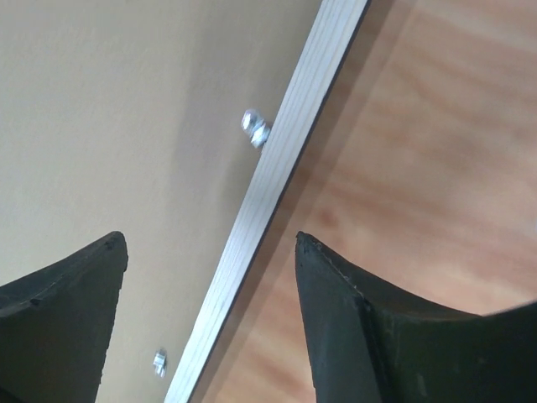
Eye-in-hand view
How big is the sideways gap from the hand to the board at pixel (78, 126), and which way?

8.0 cm to the left

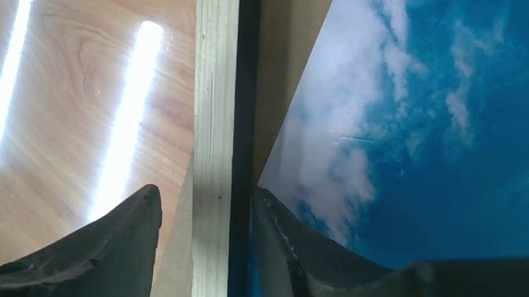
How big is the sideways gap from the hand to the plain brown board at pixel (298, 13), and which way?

3.1 cm to the right

